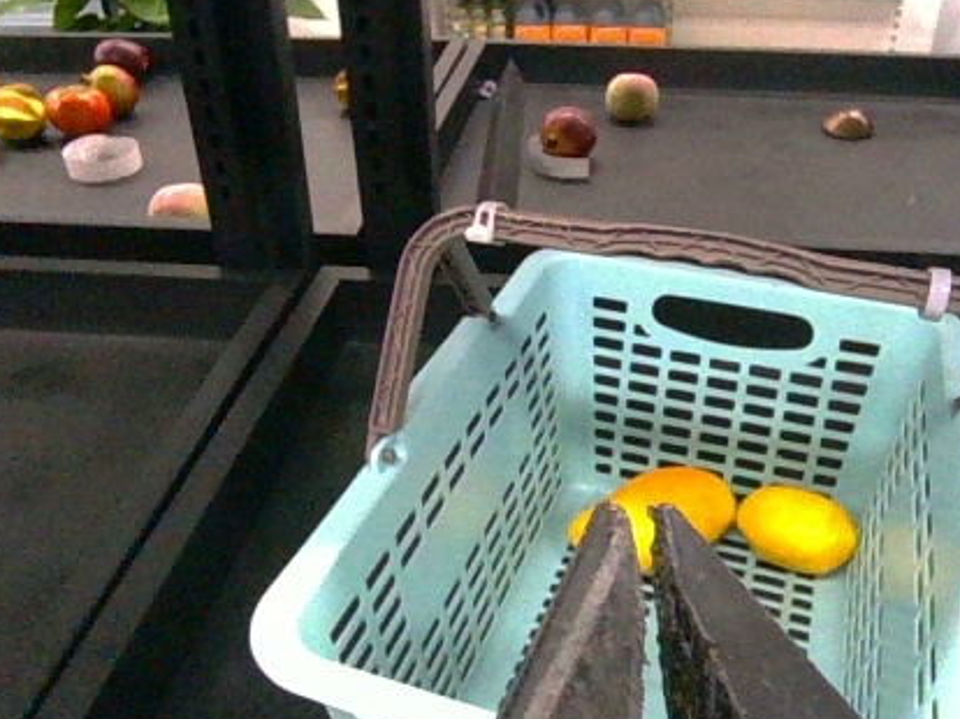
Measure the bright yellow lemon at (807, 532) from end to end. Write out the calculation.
Physical size ≈ 8.2 cm
Edge pixels: (737, 509), (856, 549)
Size in the image = √((856 − 737)² + (549 − 509)²) = 126 px
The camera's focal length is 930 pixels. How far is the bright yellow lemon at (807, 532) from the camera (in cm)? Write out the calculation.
Distance = focal length × physical size ÷ size in the image = 930 × 8.2 ÷ 126 = 60.5 cm
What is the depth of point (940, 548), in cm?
43.7
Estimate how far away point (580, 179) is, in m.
1.299
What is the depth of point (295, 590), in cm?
38.7
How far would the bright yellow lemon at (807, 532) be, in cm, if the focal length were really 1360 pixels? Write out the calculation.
Distance = focal length × physical size ÷ size in the image = 1360 × 8.2 ÷ 126 = 88.5 cm
